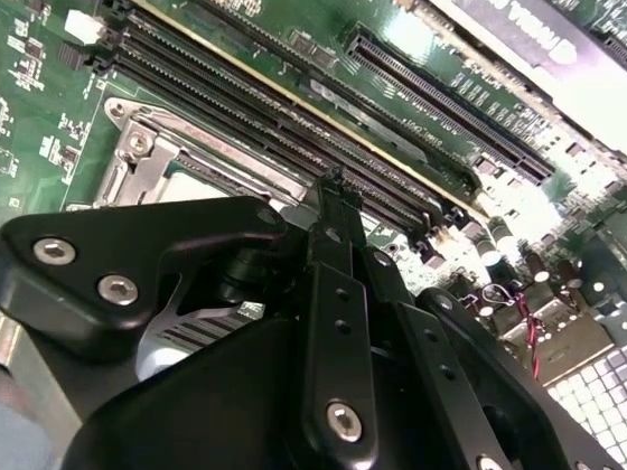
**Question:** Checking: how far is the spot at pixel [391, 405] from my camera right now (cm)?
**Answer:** 8.1 centimetres

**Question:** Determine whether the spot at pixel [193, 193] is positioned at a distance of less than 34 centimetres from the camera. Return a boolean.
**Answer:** true

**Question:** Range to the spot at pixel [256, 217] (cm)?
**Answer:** 11.0 centimetres

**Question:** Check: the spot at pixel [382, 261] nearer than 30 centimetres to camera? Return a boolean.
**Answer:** true

